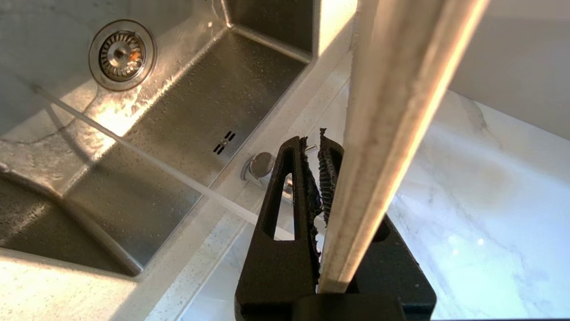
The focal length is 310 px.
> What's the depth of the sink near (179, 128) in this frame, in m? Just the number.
0.55
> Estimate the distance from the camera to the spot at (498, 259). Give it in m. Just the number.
0.53
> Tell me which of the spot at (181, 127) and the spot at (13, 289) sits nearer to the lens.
spot at (13, 289)
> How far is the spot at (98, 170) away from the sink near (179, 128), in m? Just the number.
0.15
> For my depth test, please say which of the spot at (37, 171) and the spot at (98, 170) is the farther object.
spot at (98, 170)
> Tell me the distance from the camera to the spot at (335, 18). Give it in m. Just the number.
0.57
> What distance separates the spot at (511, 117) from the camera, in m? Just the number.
0.65
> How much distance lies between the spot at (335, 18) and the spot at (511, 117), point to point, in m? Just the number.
0.44
